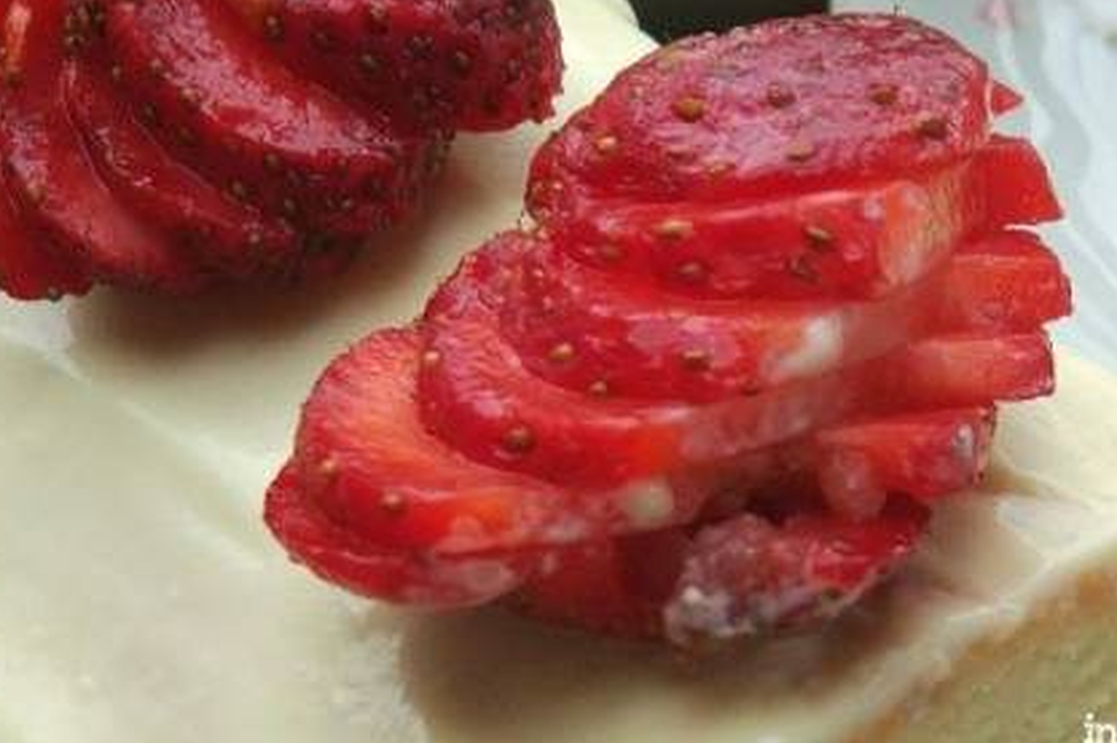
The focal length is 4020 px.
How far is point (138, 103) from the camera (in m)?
0.247
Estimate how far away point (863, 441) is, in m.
0.228
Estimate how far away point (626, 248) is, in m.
0.228
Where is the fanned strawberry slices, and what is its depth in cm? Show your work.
Position in the image: (702, 347)
Edges: (339, 580), (1024, 146)
Apparent span = √((1024 − 339)² + (580 − 146)²) = 811 px
Actual span ≈ 4.6 cm
Depth = focal length × actual span / apparent span = 4020 × 4.6 / 811 = 22.8 cm
